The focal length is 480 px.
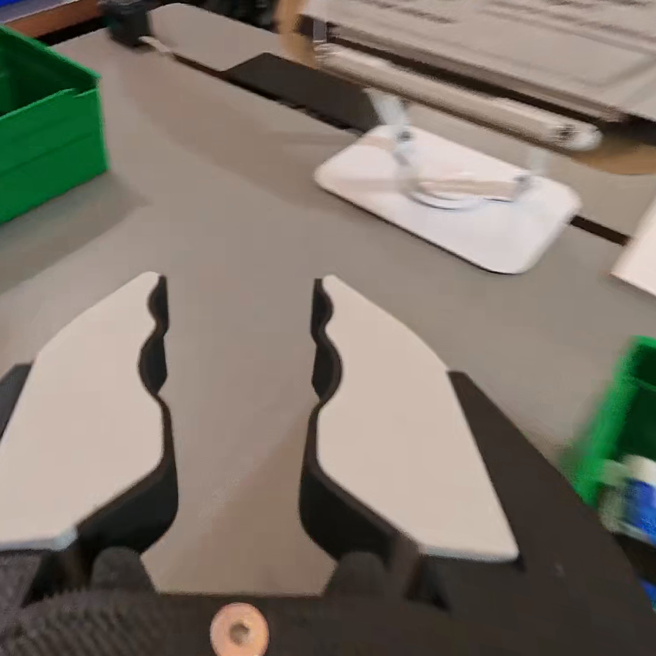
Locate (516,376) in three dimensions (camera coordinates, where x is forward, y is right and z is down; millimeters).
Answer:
(385, 132, 34)

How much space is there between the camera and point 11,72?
0.50 m

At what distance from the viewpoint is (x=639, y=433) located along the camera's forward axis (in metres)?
0.31

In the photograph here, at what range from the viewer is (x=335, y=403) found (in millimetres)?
88

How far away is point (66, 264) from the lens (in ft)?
1.30

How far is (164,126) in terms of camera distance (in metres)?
0.55

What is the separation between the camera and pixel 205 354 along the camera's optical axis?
35.9 centimetres

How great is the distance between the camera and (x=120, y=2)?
65.3cm

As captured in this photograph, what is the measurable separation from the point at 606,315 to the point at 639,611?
414 mm

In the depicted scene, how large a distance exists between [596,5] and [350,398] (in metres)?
0.34

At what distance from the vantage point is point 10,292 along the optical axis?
367 millimetres

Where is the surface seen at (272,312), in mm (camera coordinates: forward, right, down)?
(392, -51, -13)

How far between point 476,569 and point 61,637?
50 millimetres

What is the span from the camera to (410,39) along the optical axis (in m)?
0.36

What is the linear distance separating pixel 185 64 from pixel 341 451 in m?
0.75

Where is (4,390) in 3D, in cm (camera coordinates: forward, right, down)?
(7.8, -5.9, 1.1)
